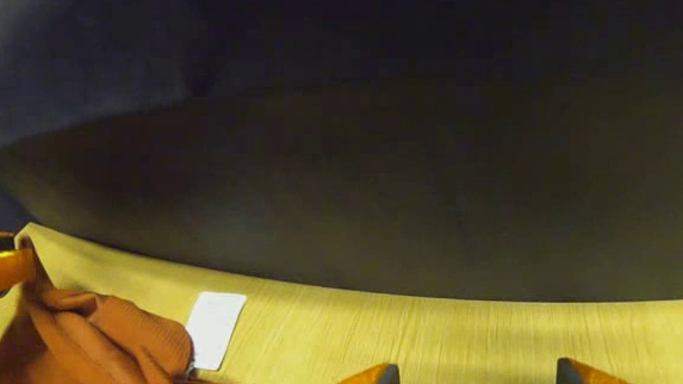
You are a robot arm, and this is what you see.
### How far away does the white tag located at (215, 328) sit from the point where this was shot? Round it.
Close to 29cm.

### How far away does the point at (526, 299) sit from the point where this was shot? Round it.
Close to 24cm.

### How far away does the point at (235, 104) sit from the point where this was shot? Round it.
Close to 18cm.

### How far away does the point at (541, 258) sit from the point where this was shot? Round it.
Close to 20cm.

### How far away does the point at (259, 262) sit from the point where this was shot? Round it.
Close to 30cm.

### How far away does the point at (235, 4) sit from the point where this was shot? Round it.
Close to 14cm.

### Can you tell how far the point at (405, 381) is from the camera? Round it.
Around 21cm.

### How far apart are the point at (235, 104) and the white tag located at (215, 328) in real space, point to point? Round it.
Best guess: 21cm.

